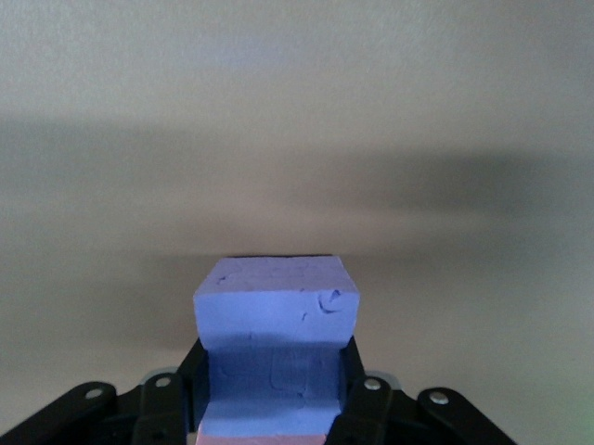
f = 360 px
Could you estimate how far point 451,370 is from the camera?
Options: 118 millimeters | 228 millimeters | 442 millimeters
228 millimeters
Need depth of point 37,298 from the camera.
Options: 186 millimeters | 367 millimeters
186 millimeters
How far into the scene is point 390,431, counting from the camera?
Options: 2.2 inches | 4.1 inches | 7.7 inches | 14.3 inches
4.1 inches
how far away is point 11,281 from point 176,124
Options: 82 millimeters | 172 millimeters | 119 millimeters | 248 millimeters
119 millimeters
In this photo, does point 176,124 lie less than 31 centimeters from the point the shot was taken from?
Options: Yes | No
Yes
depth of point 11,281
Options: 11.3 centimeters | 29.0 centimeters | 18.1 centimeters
18.1 centimeters
